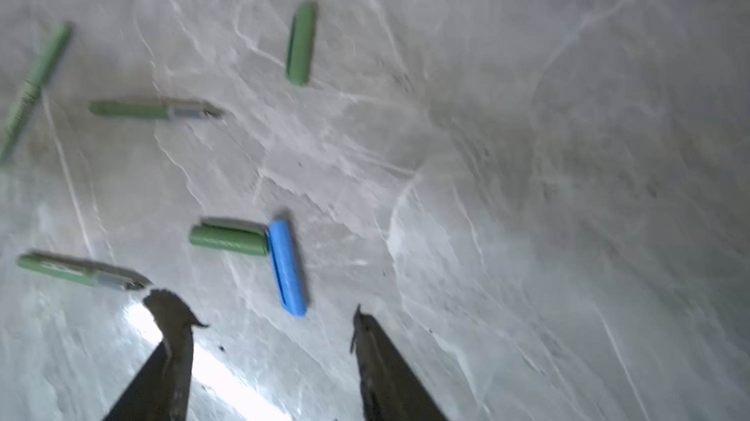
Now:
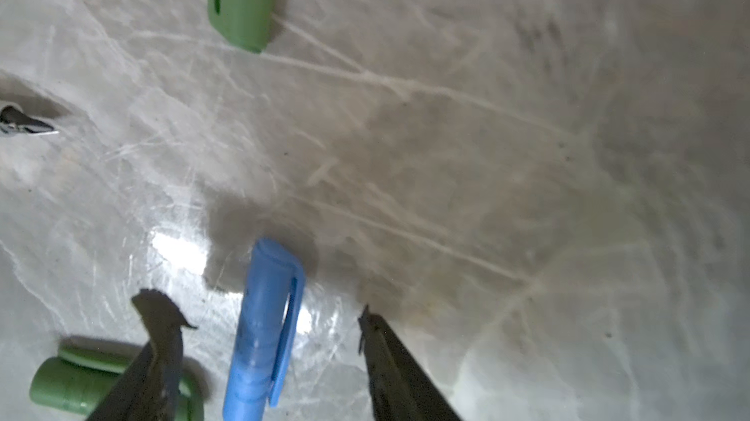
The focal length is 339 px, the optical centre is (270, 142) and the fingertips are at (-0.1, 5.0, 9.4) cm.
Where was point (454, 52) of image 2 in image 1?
[372, 85]
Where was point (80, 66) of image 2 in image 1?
[233, 95]
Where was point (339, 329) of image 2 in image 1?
[334, 204]
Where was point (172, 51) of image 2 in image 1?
[269, 89]
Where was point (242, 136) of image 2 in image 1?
[294, 119]
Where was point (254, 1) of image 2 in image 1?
[301, 71]
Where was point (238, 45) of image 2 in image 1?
[294, 86]
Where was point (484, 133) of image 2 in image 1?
[387, 113]
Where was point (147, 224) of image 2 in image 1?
[252, 159]
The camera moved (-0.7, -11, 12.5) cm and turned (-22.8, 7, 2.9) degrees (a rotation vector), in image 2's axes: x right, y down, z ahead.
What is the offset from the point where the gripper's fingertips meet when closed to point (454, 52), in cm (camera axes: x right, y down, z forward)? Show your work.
Same point in image 1: (372, 85)
Lens distortion: small
Corrected for the turn = (372, 85) rotated by (22.8, -7, -2.9) degrees = (334, -73)
Disparity in y = -73 − 52 = -125 px
Pixels from centre = -73 − 142 = -215 px
Depth = (focal length × move down − pixels from centre × move ahead) / disparity = (339 × (-11) − (-215) × 12.5) / (-125) = (-3729 − (-2687.5)) / (-125) = -1041.5 / (-125) = 8.3 cm
Right of the camera = (x − centre x) × depth / focal length = (454 − 270) × 8.3 / 339 = 4.5 cm
Down from the camera = (y − centre y) × depth / focal length = (52 − 142) × 8.3 / 339 = -2.2 cm
Offset = (right, down, depth) − fingertips = (4.5, -2.2, 8.3) − (-0.1, 5.0, 9.4) = (4.6, -7.2, -1.1) cm
Between the fingers? no
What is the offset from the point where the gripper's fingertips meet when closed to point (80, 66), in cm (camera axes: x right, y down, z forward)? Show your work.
Same point in image 1: (233, 95)
Lens distortion: small
Corrected for the turn = (233, 95) rotated by (22.8, -7, -2.9) degrees = (174, -59)
Disparity in y = -59 − 66 = -125 px
Pixels from centre = -59 − 142 = -201 px
Depth = (focal length × move down − pixels from centre × move ahead) / disparity = (339 × (-11) − (-201) × 12.5) / (-125) = (-3729 − (-2512.5)) / (-125) = -1216.5 / (-125) = 9.7 cm
Right of the camera = (x − centre x) × depth / focal length = (80 − 270) × 9.7 / 339 = -5.4 cm
Down from the camera = (y − centre y) × depth / focal length = (66 − 142) × 9.7 / 339 = -2.2 cm
Offset = (right, down, depth) − fingertips = (-5.4, -2.2, 9.7) − (-0.1, 5.0, 9.4) = (-5.3, -7.2, 0.3) cm
Between the fingers? no
